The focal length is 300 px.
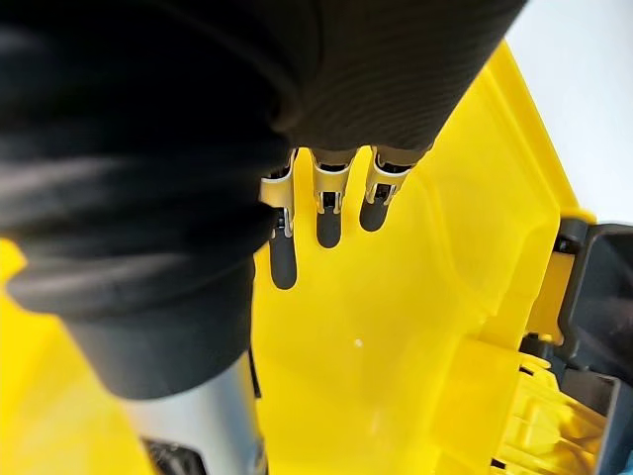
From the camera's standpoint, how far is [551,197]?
27.9 cm

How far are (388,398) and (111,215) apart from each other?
0.218 metres

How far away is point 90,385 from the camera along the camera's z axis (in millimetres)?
137

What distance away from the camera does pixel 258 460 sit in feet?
0.246

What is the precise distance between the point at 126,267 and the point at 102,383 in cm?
2.9

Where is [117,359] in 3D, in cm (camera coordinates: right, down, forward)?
(-3.4, 2.0, 5.3)

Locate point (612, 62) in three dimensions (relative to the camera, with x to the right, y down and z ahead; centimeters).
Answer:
(34.1, -21.0, 32.2)

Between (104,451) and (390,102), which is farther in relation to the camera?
(104,451)

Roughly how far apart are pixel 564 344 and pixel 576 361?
0.015 metres

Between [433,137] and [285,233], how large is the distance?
0.081 m

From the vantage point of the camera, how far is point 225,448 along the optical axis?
66mm

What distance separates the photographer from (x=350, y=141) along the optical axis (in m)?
0.080

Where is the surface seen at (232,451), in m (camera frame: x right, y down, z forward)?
(-0.017, 0.046, 0.068)

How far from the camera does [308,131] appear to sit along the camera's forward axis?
74 millimetres

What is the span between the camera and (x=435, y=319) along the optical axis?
0.743 ft

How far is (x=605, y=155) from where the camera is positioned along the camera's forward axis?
1.050 ft

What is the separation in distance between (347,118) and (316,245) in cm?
11.0

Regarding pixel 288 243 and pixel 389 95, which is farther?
pixel 288 243

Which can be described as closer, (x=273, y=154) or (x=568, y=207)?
(x=273, y=154)

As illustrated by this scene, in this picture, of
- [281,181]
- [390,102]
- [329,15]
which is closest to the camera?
[329,15]

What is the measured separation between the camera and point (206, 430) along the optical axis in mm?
63

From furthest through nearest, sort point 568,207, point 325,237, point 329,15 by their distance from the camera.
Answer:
point 568,207, point 325,237, point 329,15
